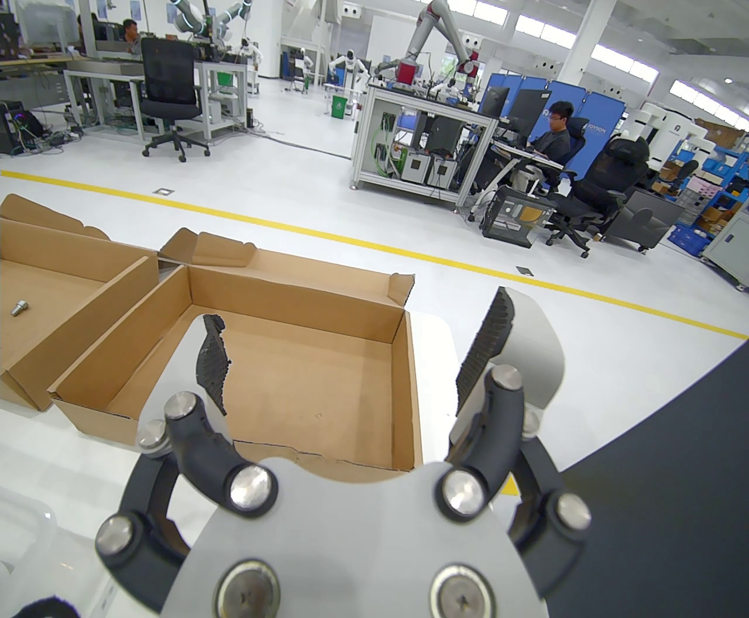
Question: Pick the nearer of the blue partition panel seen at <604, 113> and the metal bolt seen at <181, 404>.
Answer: The metal bolt

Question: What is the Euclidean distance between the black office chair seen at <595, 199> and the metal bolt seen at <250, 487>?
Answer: 350.5cm

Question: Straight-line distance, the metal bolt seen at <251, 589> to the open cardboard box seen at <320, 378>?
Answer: 32.0cm

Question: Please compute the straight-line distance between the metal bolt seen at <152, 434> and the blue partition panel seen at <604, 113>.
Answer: 664.7cm

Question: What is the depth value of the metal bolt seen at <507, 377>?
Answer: 8.1cm

